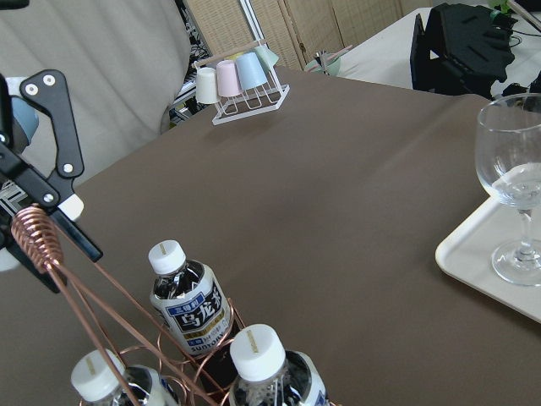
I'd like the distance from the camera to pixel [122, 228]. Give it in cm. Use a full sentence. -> The estimated depth of pixel [122, 228] from the camera is 90 centimetres.
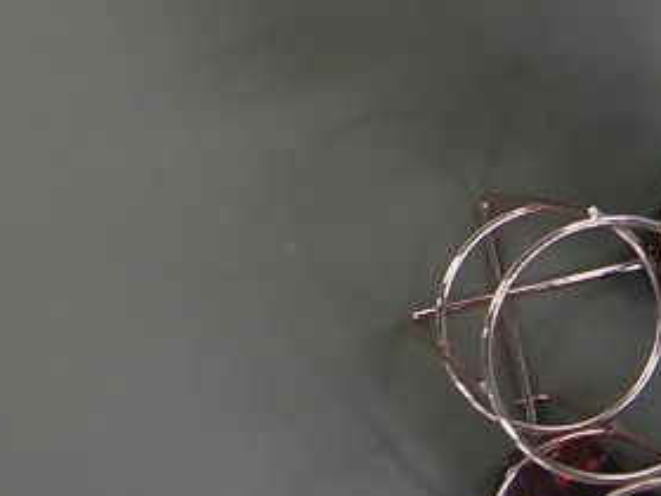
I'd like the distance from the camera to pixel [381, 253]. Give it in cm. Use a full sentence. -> The estimated depth of pixel [381, 253] from the camera is 47 centimetres.
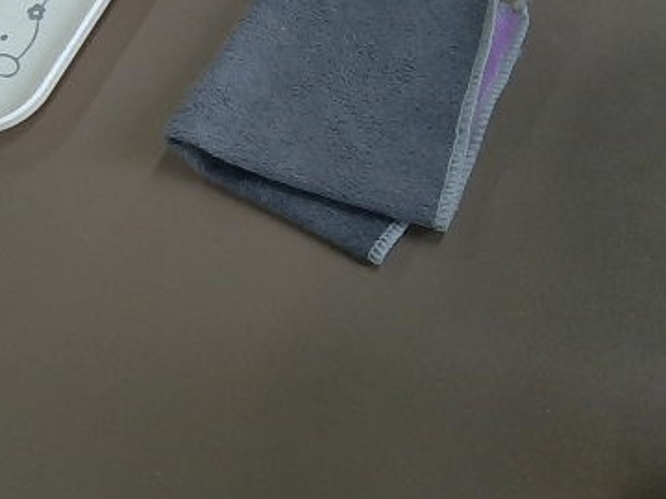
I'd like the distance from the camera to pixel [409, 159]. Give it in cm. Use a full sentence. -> The estimated depth of pixel [409, 159] from the camera is 35 centimetres.
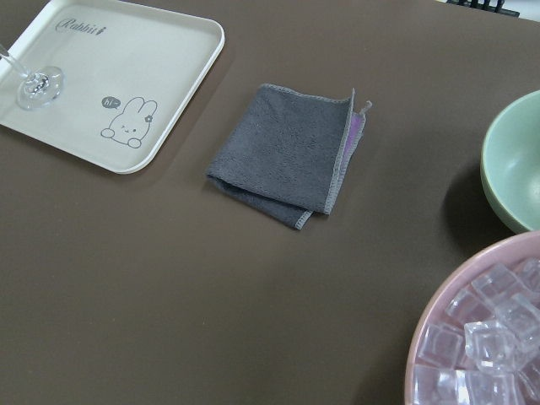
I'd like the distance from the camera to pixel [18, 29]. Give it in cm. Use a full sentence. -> The estimated depth of pixel [18, 29] from the camera is 58 centimetres.
